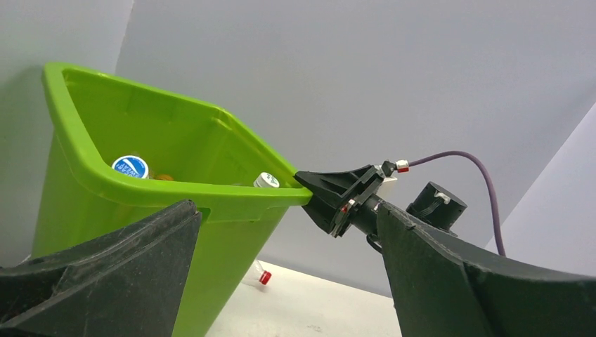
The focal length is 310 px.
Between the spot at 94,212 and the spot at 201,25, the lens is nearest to the spot at 94,212.
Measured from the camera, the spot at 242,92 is 72.0 centimeters away.
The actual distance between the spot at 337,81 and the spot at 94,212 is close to 61.1 centimeters.
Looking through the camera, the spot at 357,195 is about 42.8 centimeters away.
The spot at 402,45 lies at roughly 73.3 centimeters from the camera.
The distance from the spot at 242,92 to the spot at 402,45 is 40.2 centimeters.
